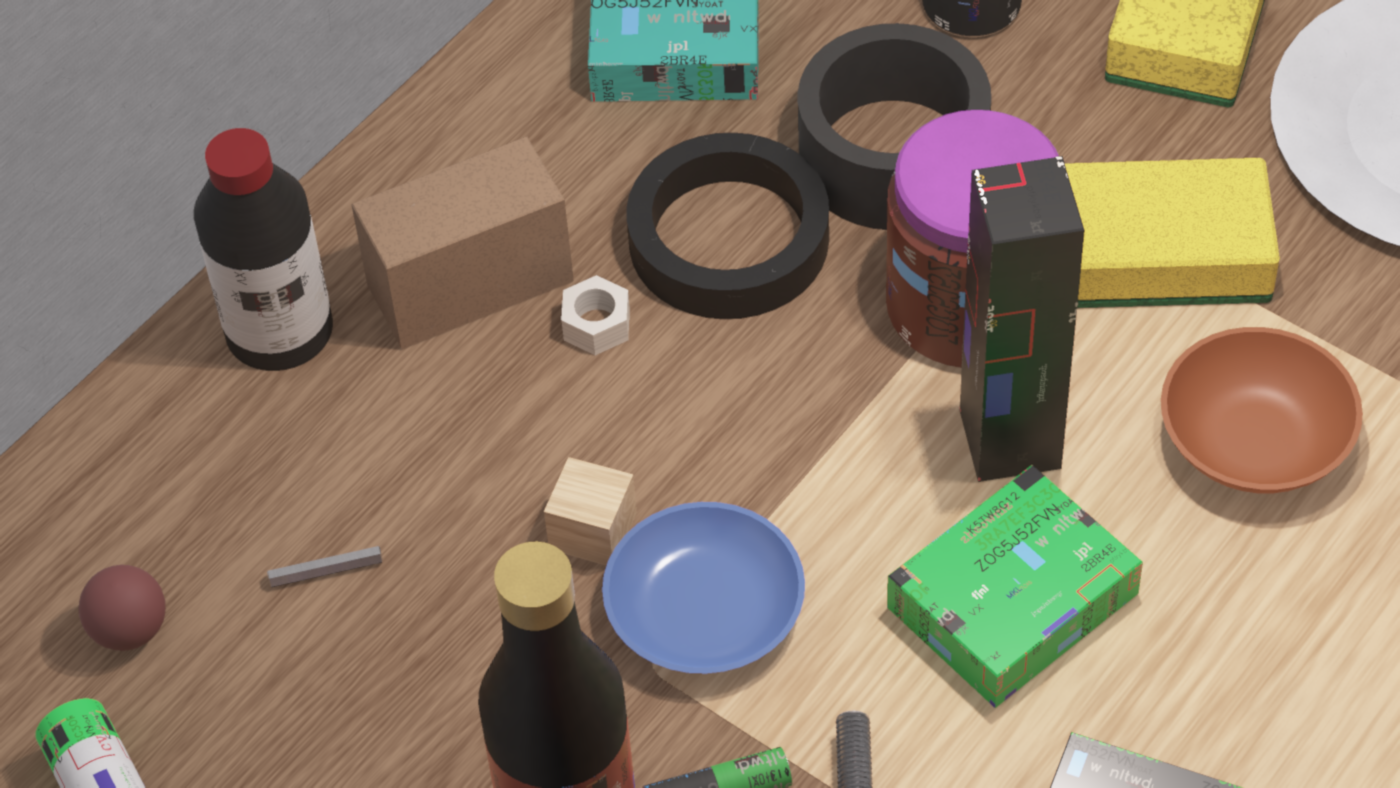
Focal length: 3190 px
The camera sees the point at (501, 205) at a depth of 5 ft.
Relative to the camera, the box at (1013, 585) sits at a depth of 5 ft.
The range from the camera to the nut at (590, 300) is 5 ft.
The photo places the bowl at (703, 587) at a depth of 5 ft.
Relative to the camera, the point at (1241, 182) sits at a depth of 5 ft.
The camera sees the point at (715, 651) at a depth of 5 ft.
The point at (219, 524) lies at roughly 5 ft from the camera.
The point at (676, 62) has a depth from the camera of 5 ft.
